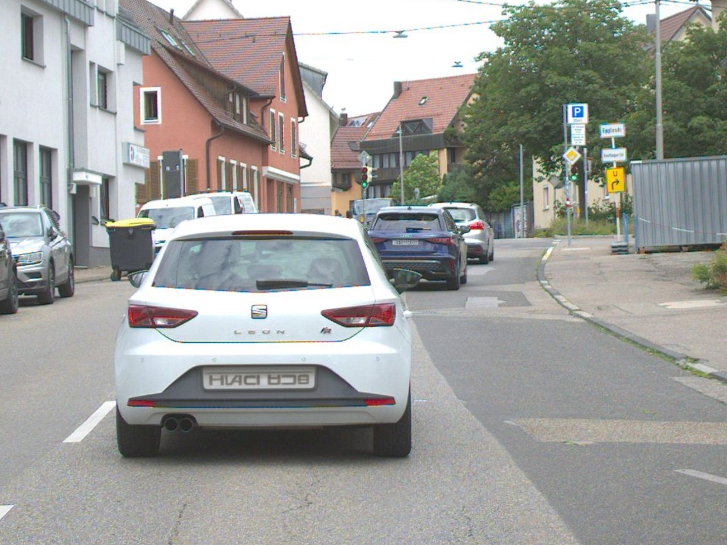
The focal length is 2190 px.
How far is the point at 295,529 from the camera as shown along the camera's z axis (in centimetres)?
1013

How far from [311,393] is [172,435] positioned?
84 cm

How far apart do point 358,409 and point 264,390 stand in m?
0.53

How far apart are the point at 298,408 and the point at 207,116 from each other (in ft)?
219

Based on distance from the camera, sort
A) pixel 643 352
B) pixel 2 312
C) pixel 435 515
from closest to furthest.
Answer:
pixel 435 515, pixel 643 352, pixel 2 312

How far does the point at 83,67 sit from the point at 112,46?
3469mm

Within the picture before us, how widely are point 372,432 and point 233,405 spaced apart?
779mm

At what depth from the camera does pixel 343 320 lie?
11964mm

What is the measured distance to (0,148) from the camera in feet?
161

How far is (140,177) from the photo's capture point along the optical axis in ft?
207

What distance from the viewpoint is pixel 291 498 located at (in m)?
11.2

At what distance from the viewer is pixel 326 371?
11.9 metres

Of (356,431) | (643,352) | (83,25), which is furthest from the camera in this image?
(83,25)

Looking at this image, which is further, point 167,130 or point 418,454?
point 167,130

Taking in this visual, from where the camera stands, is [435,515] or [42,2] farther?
[42,2]

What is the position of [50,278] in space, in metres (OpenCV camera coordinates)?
(-5.01, 0.11, 34.91)

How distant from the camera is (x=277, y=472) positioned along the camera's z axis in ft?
40.3

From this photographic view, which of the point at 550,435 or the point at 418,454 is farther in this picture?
the point at 550,435

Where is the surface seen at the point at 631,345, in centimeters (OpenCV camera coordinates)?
(291, 79, 2378)

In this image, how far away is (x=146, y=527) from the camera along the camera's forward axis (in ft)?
33.6

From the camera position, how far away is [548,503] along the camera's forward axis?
11.2 metres

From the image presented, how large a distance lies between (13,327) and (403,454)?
16722 mm

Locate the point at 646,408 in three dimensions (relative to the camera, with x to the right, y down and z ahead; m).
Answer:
(2.15, 1.03, 16.68)
